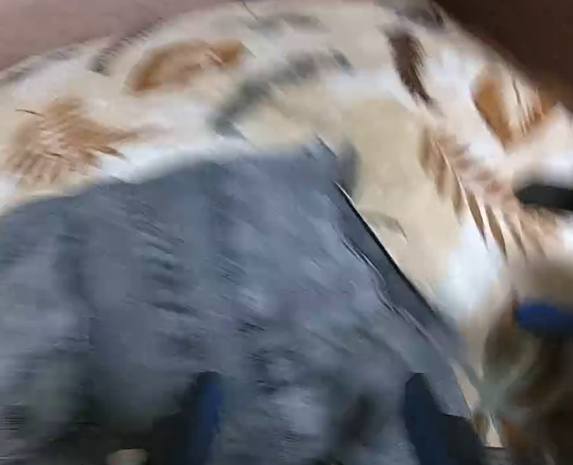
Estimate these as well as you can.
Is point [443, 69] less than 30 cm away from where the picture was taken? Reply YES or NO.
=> NO
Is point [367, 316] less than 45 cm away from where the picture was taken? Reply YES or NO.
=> YES
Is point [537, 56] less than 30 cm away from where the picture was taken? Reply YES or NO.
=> NO
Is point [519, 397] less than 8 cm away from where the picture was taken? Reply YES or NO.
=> NO
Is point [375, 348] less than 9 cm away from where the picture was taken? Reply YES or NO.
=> NO
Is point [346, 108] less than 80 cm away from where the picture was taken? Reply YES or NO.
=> YES
